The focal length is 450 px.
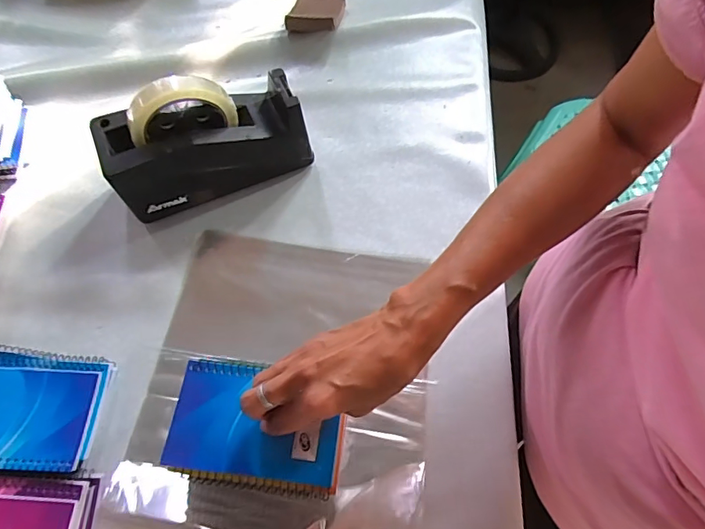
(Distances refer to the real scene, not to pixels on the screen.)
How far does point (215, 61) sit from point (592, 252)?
49.0cm

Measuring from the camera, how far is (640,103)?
300 mm

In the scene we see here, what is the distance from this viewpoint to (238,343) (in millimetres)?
440

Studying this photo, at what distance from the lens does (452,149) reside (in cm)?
54.4

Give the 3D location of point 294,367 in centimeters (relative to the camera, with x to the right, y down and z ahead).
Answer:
(-3.9, 6.9, 30.5)

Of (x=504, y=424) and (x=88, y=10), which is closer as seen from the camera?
(x=504, y=424)

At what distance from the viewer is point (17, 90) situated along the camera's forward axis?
54.1 cm

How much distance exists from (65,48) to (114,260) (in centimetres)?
30.6

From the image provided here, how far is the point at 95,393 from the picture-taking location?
0.402 meters

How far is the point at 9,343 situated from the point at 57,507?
0.166 meters

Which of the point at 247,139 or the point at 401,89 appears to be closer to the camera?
the point at 247,139

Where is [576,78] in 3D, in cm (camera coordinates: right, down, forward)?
(84.6, -70.2, 171.6)

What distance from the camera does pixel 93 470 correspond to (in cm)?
39.1

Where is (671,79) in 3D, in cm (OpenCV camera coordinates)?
(20.2, -11.7, 28.8)

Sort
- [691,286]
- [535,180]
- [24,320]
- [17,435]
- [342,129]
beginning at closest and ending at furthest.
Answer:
[691,286] → [535,180] → [17,435] → [24,320] → [342,129]

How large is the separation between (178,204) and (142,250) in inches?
2.44

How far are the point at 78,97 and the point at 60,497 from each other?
0.448m

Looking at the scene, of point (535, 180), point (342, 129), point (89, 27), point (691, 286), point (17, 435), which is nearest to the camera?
point (691, 286)

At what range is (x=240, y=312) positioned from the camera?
0.455 meters

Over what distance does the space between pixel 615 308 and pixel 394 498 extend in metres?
0.239

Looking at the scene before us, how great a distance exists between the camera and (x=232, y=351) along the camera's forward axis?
1.428 feet

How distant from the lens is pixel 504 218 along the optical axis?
0.319 m

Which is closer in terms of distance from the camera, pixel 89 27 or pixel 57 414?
pixel 57 414
